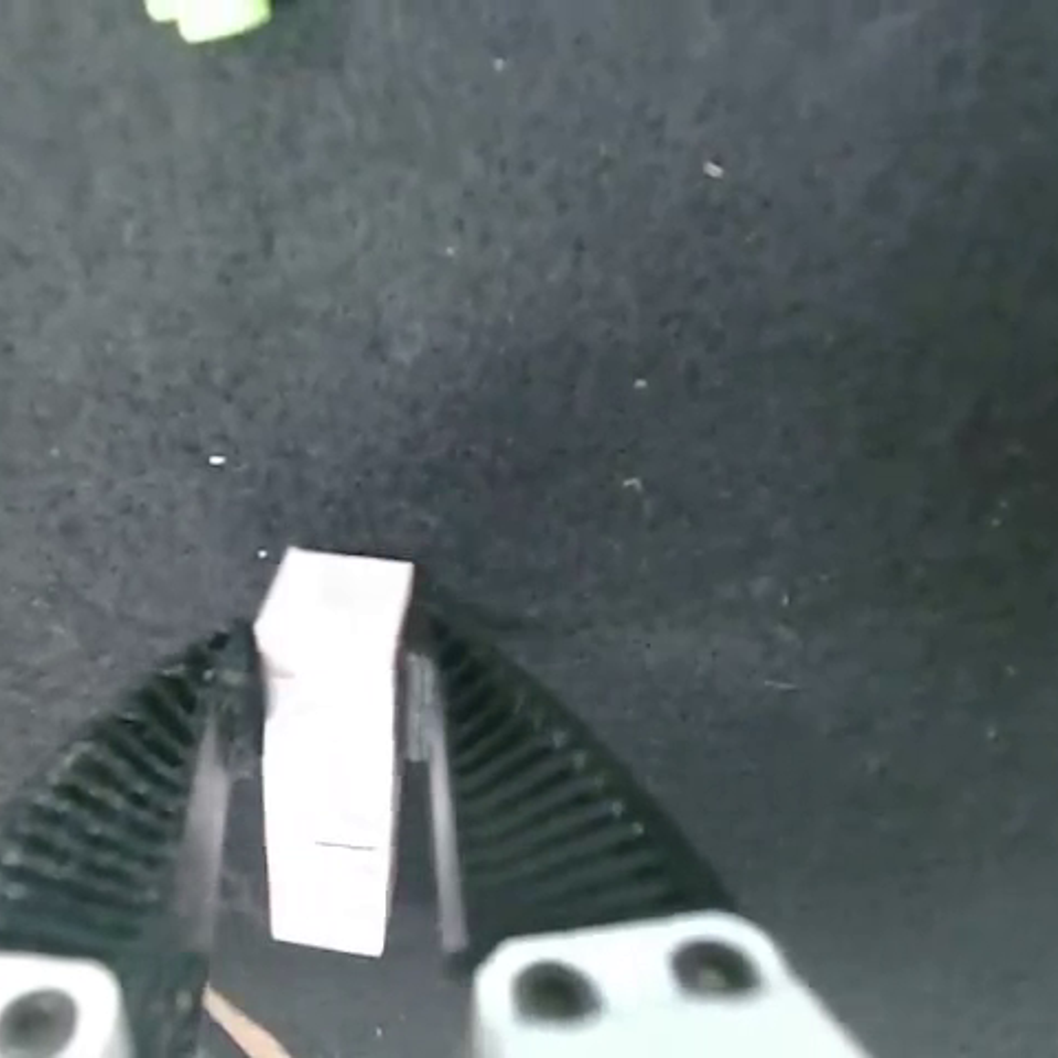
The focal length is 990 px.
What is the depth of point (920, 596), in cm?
11.4
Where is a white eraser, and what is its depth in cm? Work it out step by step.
Location: (331, 772)
Endpoints: (263, 747), (397, 756)
Apparent span = sqrt((397 - 263)^2 + (756 - 747)^2) = 134 px
Real span: about 1.8 cm
Depth = focal length * real span / apparent span = 990 * 1.8 / 134 = 13.3 cm
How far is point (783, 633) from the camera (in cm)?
11.9
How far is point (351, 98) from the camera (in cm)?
9.6
